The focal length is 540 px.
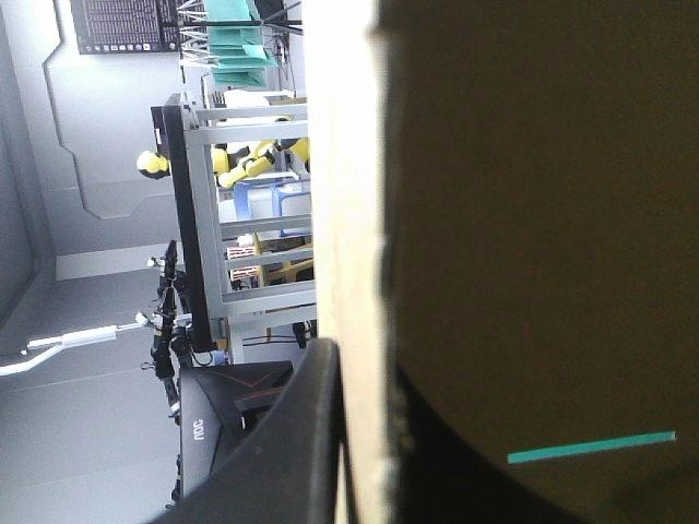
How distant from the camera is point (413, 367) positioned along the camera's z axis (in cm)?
10.3

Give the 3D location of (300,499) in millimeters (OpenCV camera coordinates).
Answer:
(-5, 30, 62)

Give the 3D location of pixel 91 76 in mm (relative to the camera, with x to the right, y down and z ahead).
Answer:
(-2003, -1250, 4305)

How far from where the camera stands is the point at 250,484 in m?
0.066

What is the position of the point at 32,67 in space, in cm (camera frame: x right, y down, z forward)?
(-238.7, -128.3, 416.7)

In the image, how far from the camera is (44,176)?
4.457m

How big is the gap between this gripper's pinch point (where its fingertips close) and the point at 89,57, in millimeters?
4803

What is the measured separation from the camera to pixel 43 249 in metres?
4.616

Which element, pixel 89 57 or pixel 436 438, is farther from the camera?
pixel 89 57

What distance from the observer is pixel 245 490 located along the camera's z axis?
0.065 metres

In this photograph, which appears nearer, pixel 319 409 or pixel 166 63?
pixel 319 409

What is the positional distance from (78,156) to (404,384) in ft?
16.228

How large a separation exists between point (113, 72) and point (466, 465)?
4.840 m

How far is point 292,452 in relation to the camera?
74 mm

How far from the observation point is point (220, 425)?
1466 millimetres

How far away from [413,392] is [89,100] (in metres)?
4.860

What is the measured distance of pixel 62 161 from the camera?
4.456 m

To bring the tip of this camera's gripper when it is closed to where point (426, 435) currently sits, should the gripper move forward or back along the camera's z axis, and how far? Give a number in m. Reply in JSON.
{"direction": "back", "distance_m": 0.042}

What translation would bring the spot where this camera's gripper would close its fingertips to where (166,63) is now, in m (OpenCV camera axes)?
(-1.453, -1.426, 4.306)

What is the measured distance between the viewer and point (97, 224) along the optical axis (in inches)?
185.02

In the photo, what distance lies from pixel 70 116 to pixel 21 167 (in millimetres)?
570

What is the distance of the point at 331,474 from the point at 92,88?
4859 mm

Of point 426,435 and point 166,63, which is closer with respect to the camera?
point 426,435

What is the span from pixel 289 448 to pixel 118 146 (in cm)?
488.5
